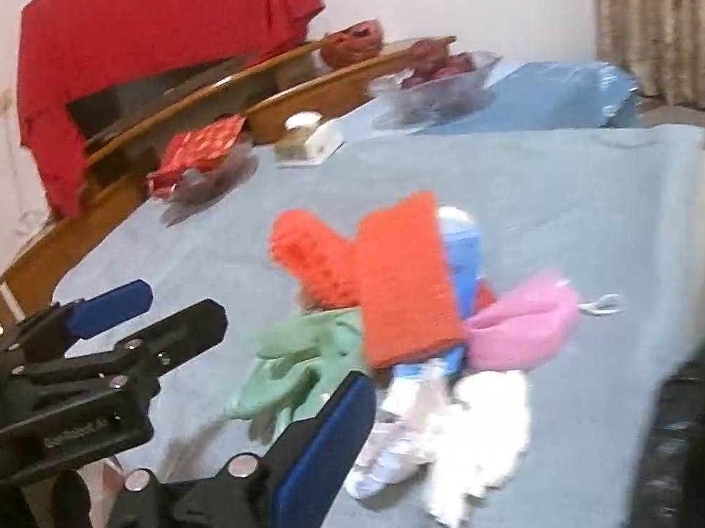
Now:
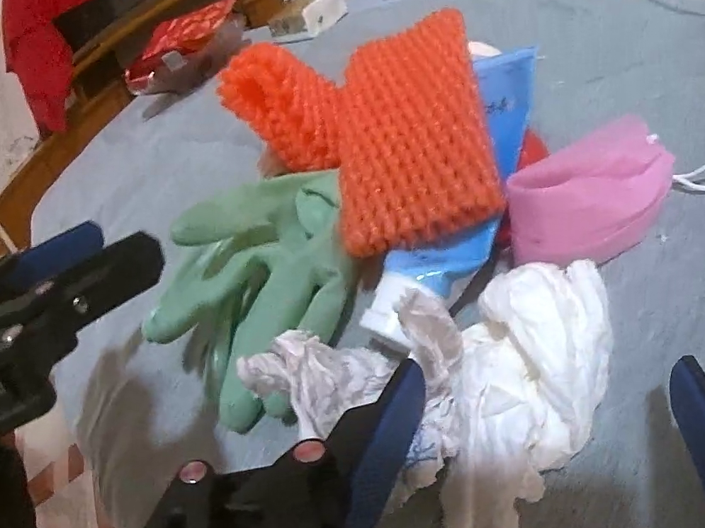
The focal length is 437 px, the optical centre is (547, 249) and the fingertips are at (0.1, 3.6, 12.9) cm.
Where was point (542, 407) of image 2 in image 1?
[488, 451]
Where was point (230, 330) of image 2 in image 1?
[291, 413]
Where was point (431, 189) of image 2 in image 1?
[419, 327]
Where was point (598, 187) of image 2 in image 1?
[523, 322]
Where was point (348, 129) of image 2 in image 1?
[363, 283]
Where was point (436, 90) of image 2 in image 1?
[418, 258]
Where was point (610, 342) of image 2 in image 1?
[530, 418]
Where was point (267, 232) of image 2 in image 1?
[314, 350]
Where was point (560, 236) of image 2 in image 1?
[500, 354]
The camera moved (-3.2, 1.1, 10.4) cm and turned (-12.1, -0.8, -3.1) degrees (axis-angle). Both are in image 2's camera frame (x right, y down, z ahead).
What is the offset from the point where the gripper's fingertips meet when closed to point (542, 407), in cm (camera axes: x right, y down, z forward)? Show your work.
Match in image 1: (488, 451)
Lens distortion: too large to triangulate
Depth by eye ≈ 11.8 cm
Right of the camera ≈ -0.1 cm
Down from the camera ≈ 4.5 cm
From the fingertips = (right, down, depth) − fingertips = (-0.1, 4.5, 11.8) − (0.1, 3.6, 12.9) = (-0.2, 0.9, -1.1) cm
Between the fingers? yes
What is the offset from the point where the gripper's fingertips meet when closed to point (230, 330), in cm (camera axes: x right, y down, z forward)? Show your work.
Match in image 1: (291, 413)
Lens distortion: large, but it has little effect on this depth
Without the rotation = (291, 413) rotated by (12.1, 0.8, 3.1) degrees = (306, 300)
Shift in x = 306 − 230 = 76 px
Pixels from centre = 306 − 547 = -241 px
Depth = (focal length × move right − pixels from centre × move ahead) ÷ shift = (437 × (-3.2) − (-241) × 10.4) ÷ 76 = (-1398.4 − (-2506.4)) ÷ 76 = 1108 ÷ 76 = 14.6 cm
Right of the camera ≈ -13.3 cm
Down from the camera ≈ 3.4 cm
From the fingertips = (right, down, depth) − fingertips = (-13.3, 3.4, 14.6) − (0.1, 3.6, 12.9) = (-13.4, -0.2, 1.7) cm
Between the fingers? no
